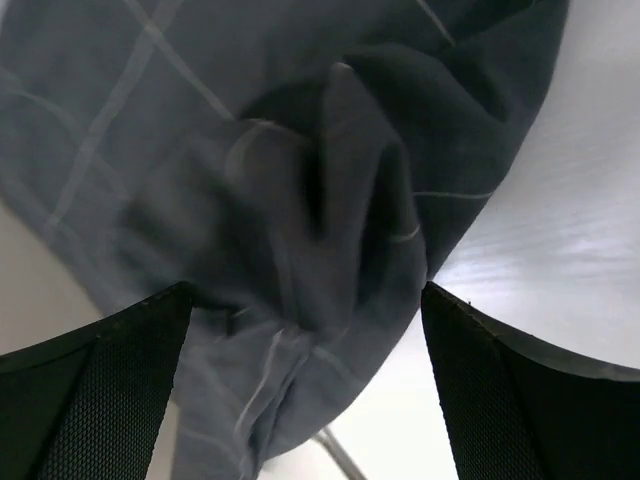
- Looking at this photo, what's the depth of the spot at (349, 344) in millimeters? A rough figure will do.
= 168
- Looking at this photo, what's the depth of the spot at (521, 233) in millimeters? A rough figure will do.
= 152
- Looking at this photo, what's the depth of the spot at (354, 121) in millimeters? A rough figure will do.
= 122
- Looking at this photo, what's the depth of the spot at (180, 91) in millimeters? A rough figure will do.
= 182
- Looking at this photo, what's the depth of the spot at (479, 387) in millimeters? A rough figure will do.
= 95
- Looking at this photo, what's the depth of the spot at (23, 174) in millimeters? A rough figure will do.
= 267
